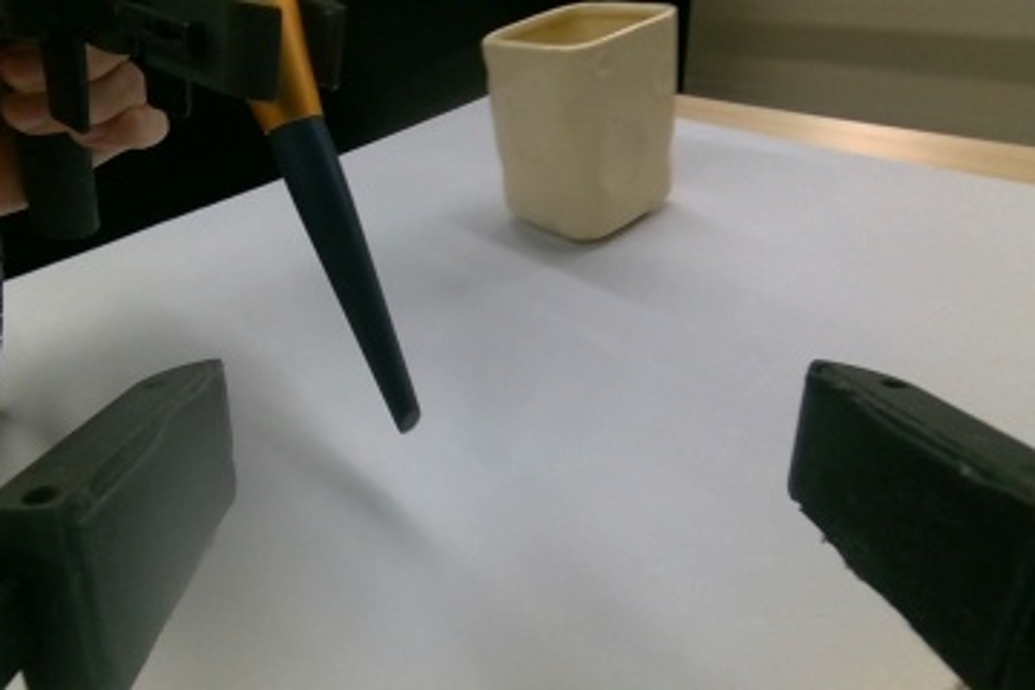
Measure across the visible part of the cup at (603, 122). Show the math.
Real span ≈ 9.4 cm
Endpoints: (495, 122), (671, 122)
Span in the image = 671 − 495 = 176 px
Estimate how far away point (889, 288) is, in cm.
27.8
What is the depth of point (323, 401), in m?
0.29
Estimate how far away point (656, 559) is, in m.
0.20
